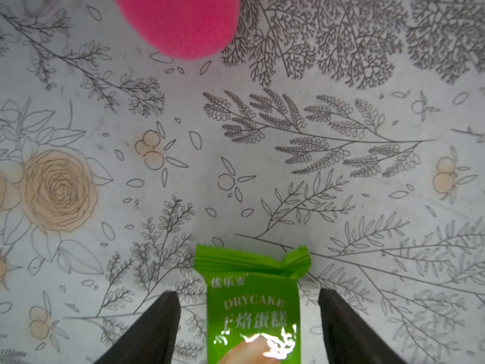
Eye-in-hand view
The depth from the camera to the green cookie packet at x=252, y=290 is 9.2 cm.
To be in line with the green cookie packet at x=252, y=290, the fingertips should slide 0.3 cm to the right.
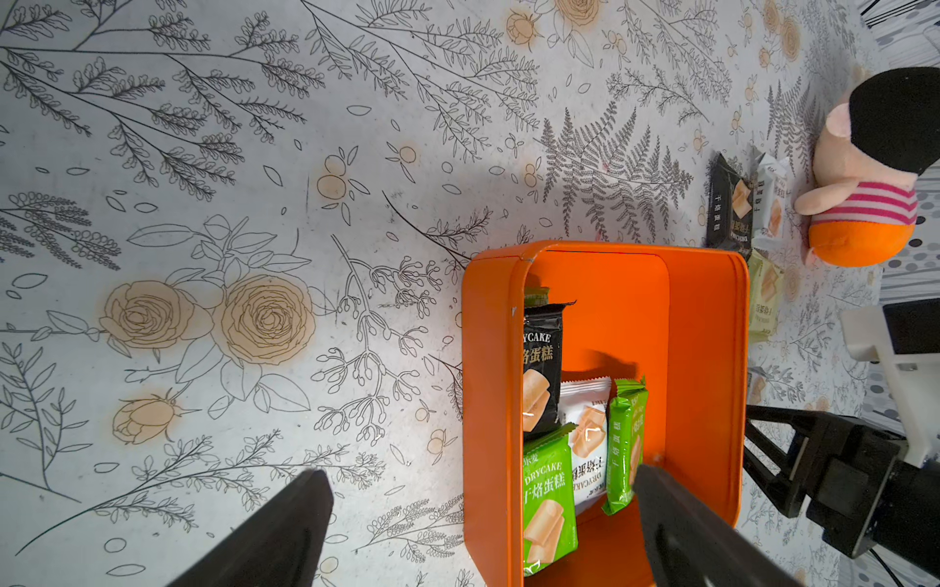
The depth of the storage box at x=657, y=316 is 26.8 cm.
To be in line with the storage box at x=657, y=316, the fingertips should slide 14.8 cm to the right.
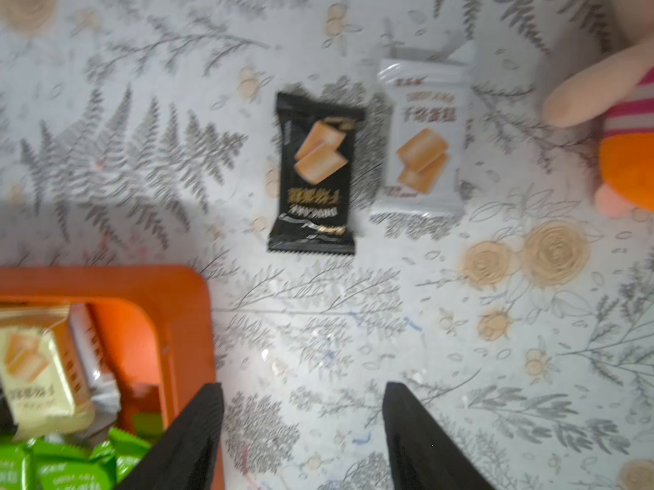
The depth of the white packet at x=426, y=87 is 15.3 cm.
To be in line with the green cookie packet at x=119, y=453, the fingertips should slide 12.0 cm to the left.
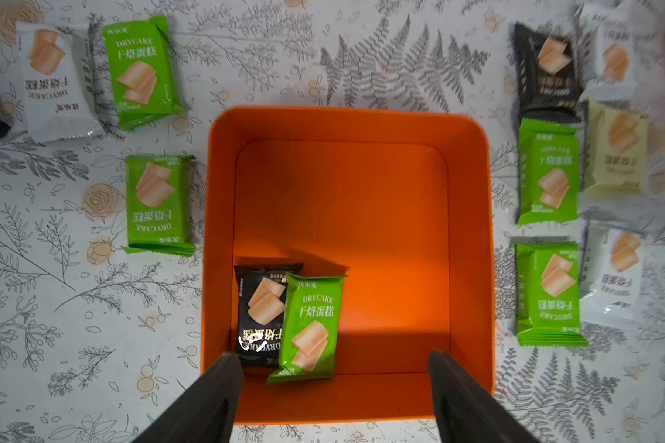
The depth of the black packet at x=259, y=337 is 19.1 cm.
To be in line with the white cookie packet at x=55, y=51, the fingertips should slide 21.4 cm to the left.
